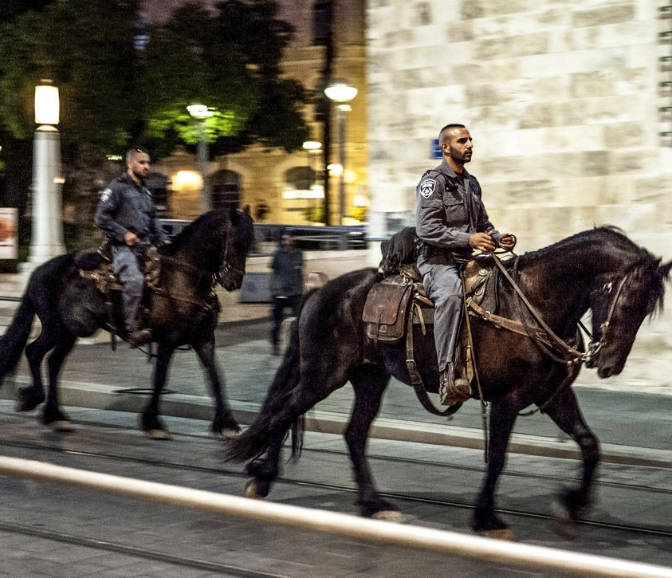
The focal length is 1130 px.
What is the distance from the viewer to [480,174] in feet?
46.1

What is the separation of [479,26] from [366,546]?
1200cm

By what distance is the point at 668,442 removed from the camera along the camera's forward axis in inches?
378

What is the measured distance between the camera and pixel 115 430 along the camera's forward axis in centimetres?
1060

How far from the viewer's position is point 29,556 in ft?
16.9

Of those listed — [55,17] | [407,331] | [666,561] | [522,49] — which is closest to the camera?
[666,561]

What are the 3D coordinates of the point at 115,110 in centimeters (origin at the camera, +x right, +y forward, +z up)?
(-500, 2565, 405)

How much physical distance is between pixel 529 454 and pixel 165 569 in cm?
606

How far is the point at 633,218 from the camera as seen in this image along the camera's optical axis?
12.9 metres

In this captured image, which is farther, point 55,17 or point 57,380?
point 55,17

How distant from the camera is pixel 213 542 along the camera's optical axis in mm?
3540

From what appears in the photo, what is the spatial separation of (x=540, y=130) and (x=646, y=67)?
144cm

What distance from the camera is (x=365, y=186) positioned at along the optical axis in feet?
140

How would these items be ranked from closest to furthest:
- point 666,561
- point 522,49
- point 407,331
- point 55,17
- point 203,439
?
point 666,561 → point 407,331 → point 203,439 → point 522,49 → point 55,17

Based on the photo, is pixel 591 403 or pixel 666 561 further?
pixel 591 403

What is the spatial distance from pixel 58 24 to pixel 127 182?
15.7m

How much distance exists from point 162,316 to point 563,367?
472cm

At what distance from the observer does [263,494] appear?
7.26 metres

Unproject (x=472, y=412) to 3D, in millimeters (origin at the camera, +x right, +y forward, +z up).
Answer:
(1383, 11481, -1254)

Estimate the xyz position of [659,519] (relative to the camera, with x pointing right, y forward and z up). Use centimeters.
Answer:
(198, 690, -141)

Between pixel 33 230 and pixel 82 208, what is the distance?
17.5 ft

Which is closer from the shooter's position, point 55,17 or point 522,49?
point 522,49

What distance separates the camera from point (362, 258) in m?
22.8
